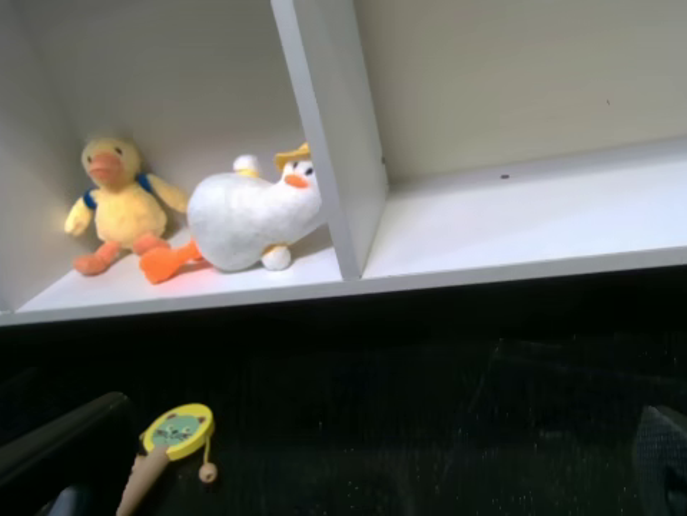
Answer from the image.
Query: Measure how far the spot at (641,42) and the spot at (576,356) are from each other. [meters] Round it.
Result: approximately 0.29 meters
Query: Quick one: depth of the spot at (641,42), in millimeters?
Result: approximately 393 millimeters
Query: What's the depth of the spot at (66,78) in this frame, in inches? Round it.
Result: approximately 18 inches
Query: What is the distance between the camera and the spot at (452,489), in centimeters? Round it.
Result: approximately 25 centimeters
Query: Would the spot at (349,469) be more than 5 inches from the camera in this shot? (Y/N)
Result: Y
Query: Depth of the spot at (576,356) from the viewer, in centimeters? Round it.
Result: approximately 31 centimeters
